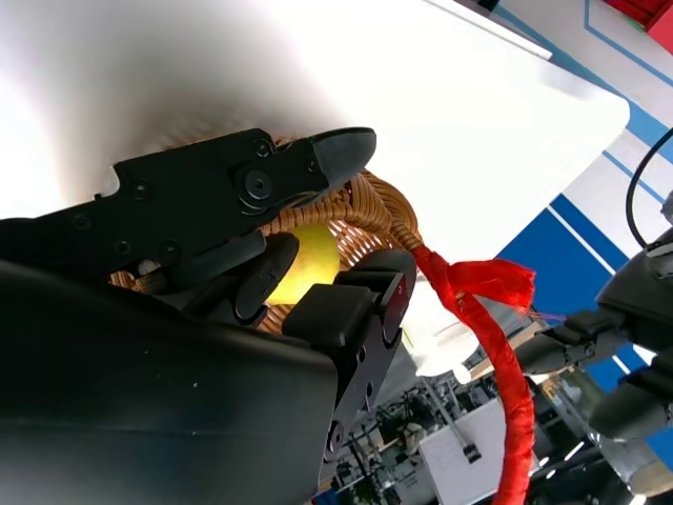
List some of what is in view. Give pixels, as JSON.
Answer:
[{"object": "wicker basket", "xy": [368, 205]}, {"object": "green apple", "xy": [300, 264]}]

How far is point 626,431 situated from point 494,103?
24.5cm

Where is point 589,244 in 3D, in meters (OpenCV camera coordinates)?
(0.646, -0.028, 1.062)

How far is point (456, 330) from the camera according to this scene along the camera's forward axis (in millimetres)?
515

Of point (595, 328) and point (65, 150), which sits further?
point (595, 328)

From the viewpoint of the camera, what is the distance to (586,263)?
1.072 metres

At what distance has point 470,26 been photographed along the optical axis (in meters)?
0.248

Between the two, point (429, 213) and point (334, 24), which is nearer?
point (334, 24)

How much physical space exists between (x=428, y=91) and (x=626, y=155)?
0.796 metres

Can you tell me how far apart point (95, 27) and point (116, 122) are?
43 millimetres

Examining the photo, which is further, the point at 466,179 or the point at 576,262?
the point at 576,262

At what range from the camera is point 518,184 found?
0.490 metres

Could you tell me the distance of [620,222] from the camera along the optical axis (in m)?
0.982

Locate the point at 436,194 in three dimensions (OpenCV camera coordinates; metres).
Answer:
(0.094, -0.060, 0.402)

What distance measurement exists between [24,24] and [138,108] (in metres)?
0.049

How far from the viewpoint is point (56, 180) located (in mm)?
194

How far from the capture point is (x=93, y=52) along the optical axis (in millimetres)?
159

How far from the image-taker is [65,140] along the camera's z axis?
18.1cm
